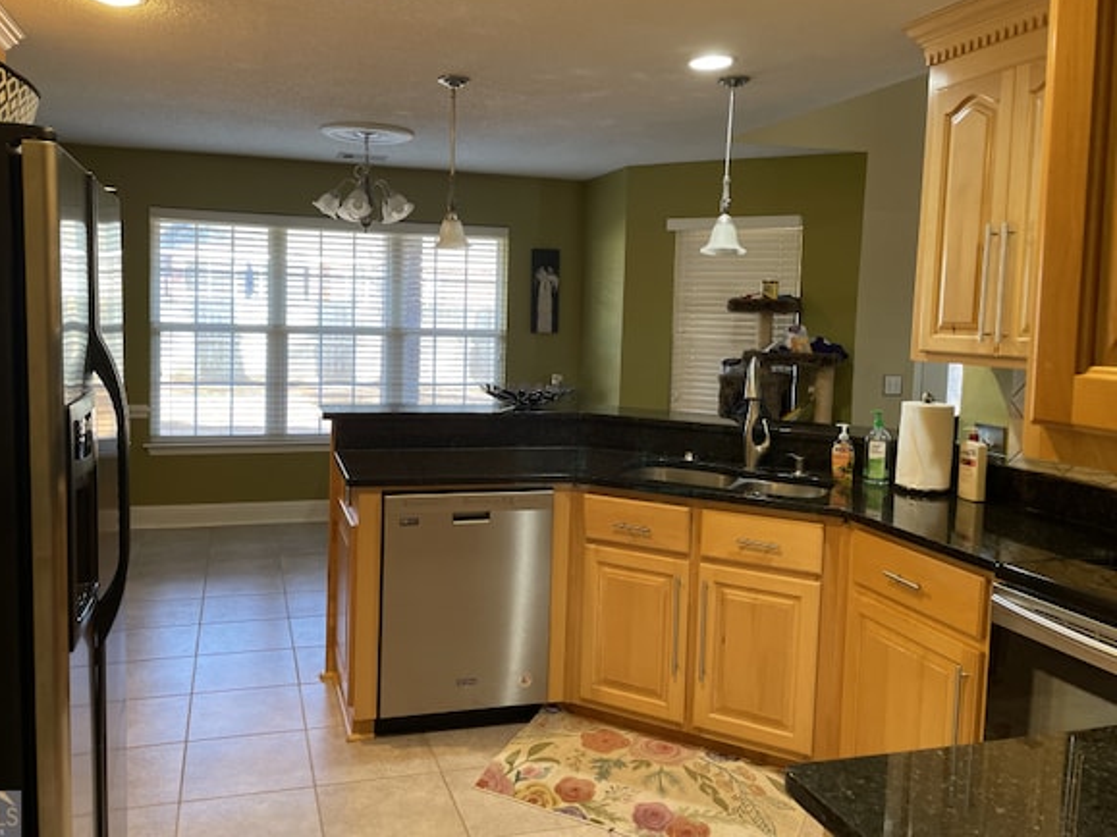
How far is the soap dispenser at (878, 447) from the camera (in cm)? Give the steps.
Endpoints: (878, 411), (876, 484)
Actual size ≈ 25.3 cm
Apparent size = √((878 - 876)² + (484 - 411)²) = 73 px
Focal length ≈ 860 px
Depth = focal length · actual size / apparent size = 860 · 25.3 / 73 = 298.1 cm
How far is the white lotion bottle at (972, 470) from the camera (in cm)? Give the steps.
Endpoints: (975, 428), (970, 502)
Actual size ≈ 23.5 cm
Apparent size = √((975 - 970)² + (502 - 428)²) = 74 px
Depth = focal length · actual size / apparent size = 860 · 23.5 / 74 = 273.1 cm
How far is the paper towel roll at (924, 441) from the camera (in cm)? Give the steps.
Endpoints: (930, 401), (922, 493)
Actual size ≈ 29.6 cm
Apparent size = √((930 - 922)² + (493 - 401)²) = 92 px
Depth = focal length · actual size / apparent size = 860 · 29.6 / 92 = 276.7 cm
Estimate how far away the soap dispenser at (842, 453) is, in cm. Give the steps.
Endpoints: (842, 423), (842, 483)
Actual size ≈ 21.2 cm
Apparent size = 483 - 423 = 60 px
Depth = focal length · actual size / apparent size = 860 · 21.2 / 60 = 303.9 cm
